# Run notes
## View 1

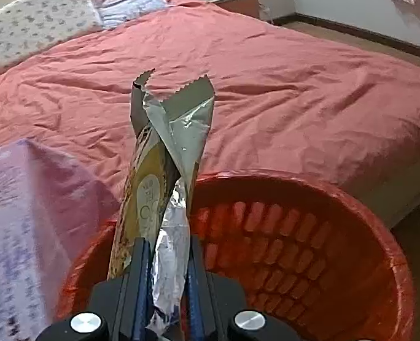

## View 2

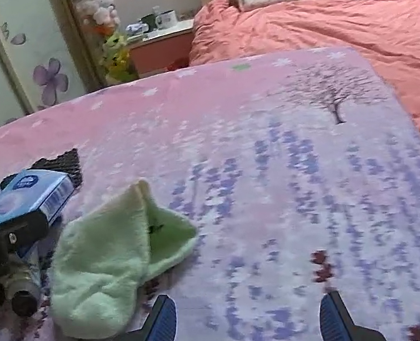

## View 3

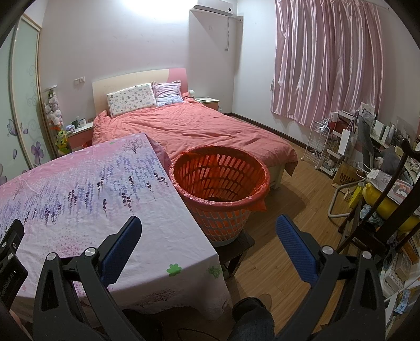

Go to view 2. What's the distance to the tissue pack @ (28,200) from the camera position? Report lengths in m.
0.201
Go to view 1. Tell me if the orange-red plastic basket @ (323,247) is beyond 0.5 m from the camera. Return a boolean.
False
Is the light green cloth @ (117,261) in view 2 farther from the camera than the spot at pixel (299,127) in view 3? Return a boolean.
False
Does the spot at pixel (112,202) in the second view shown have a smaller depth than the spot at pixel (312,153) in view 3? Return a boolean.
True
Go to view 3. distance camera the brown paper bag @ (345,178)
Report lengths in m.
1.363
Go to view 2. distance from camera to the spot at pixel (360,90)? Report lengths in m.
0.291
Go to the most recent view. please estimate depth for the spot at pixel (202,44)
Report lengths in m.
2.198
